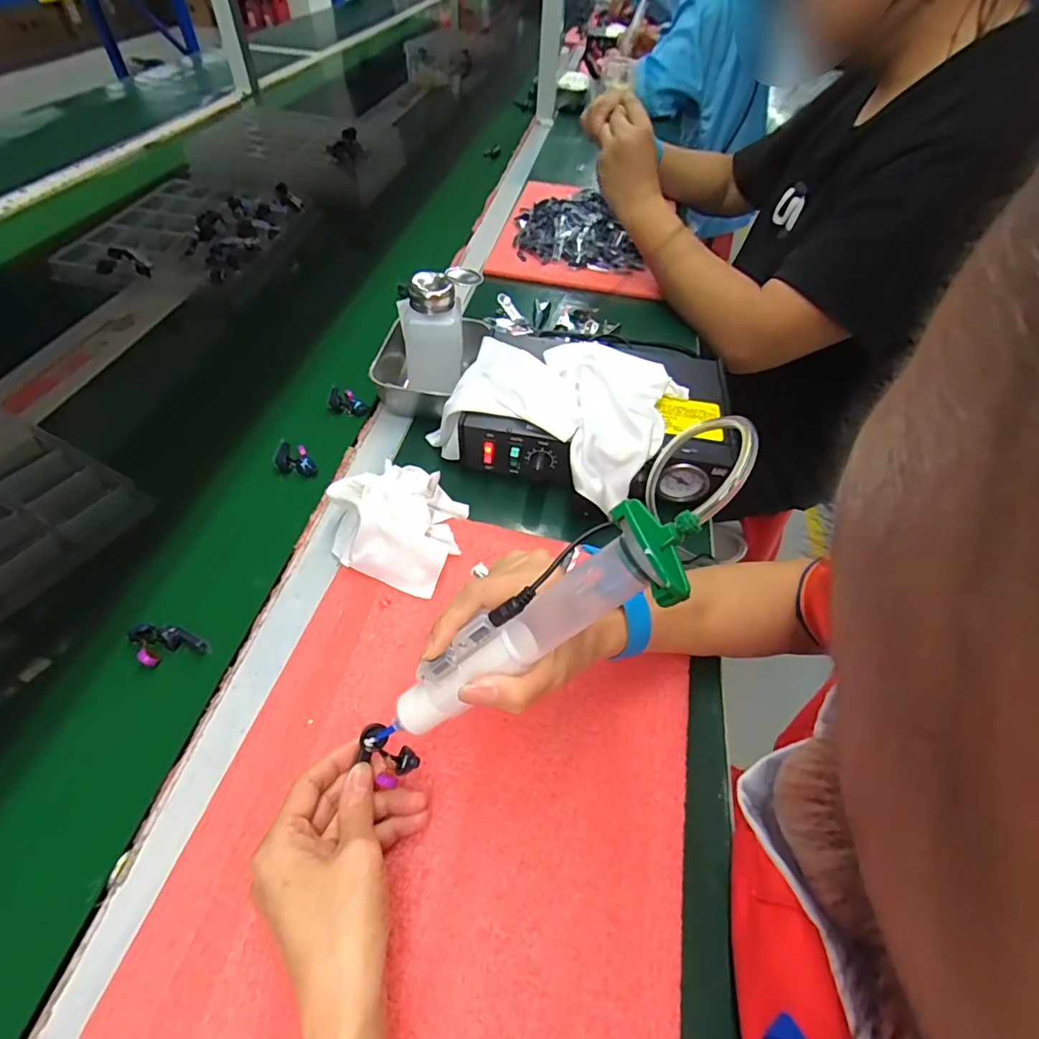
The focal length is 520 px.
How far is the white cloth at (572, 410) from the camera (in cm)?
48.3
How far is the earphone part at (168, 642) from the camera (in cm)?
35.8
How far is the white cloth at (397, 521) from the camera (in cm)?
41.2
